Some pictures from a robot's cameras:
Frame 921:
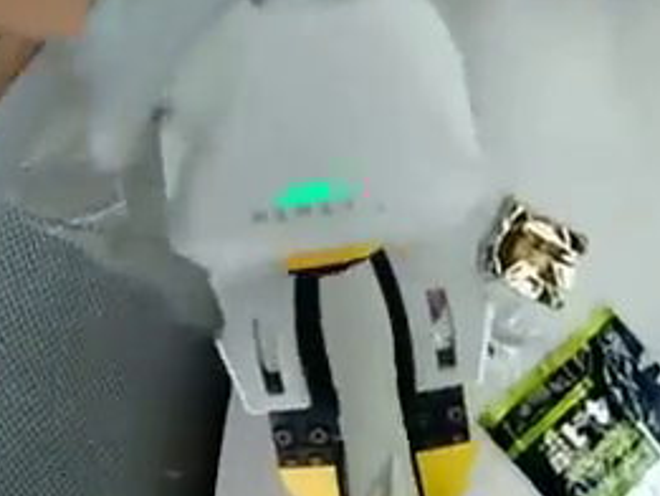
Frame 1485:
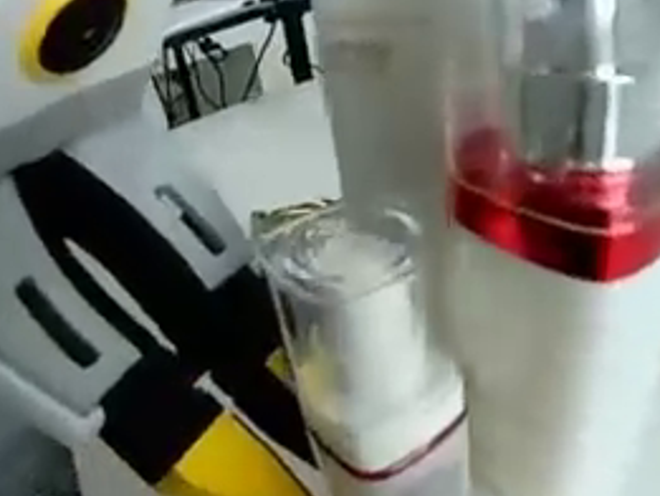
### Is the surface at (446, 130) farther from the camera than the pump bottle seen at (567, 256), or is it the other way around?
The surface at (446, 130) lies farther out.

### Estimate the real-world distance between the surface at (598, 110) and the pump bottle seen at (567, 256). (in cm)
It's about 2.2 cm.

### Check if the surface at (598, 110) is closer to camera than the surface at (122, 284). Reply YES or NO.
YES

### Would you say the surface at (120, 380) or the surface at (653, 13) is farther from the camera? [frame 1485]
The farther one is the surface at (120, 380).

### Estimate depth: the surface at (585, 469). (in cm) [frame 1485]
Somewhere near 9.5 cm.

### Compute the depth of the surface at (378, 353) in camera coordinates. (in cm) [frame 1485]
That's 8.7 cm.

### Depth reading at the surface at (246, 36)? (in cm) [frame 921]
The camera is 9.0 cm from the surface at (246, 36).

